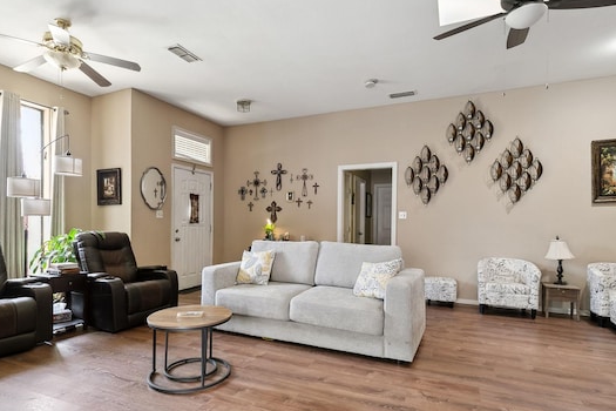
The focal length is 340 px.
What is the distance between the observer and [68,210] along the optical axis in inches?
185

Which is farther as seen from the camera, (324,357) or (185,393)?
(324,357)

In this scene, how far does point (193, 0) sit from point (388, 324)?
10.2 feet

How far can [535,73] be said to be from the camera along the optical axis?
4.37 metres

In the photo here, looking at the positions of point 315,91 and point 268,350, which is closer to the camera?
point 268,350

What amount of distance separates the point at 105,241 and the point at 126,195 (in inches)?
37.3

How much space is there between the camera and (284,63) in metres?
4.07

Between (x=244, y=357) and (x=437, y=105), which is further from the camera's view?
(x=437, y=105)

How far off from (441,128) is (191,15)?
371 cm

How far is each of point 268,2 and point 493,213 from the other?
394cm

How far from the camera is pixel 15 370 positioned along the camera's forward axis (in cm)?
253

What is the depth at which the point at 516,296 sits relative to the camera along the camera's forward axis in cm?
423

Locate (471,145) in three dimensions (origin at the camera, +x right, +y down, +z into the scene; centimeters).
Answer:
(233, -86, 503)

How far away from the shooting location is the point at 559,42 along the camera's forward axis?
3.64 m

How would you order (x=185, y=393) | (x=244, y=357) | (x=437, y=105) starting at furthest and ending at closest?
(x=437, y=105), (x=244, y=357), (x=185, y=393)

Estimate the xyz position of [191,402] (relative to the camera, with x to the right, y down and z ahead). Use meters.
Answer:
(-0.75, 1.26, 2.13)

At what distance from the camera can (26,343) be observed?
9.41 ft

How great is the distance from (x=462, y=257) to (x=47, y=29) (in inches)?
220

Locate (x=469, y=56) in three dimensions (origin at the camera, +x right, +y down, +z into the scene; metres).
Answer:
(1.77, -1.62, 3.90)

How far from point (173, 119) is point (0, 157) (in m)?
2.27

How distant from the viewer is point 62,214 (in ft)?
14.9

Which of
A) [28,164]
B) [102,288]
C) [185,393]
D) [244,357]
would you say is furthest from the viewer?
[28,164]

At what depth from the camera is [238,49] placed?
372 centimetres
